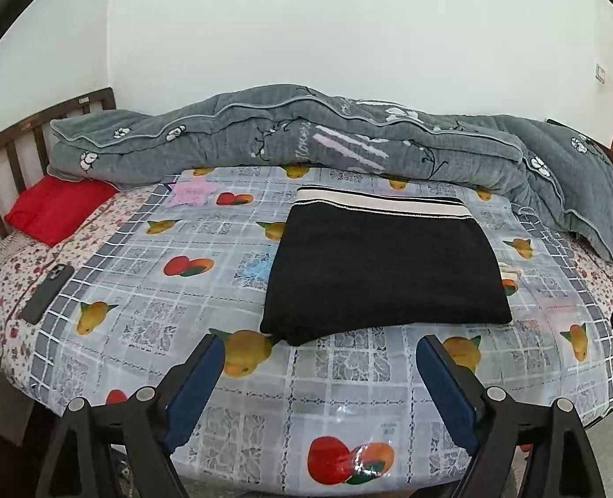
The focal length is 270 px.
So how much further back is pixel (527, 157) than pixel (483, 374), then?
(A) 326 millimetres (B) 209 millimetres
(A)
Pixel (336, 81) or pixel (459, 179), farther from camera?
(A) pixel (459, 179) (B) pixel (336, 81)
(B)
Depth reading at pixel (259, 174)?
(A) 63 millimetres (B) 291 millimetres (C) 135 millimetres (D) 628 millimetres
(D)
What's the camera depth reading for pixel (108, 122)?
(A) 644 millimetres (B) 1049 millimetres
(A)
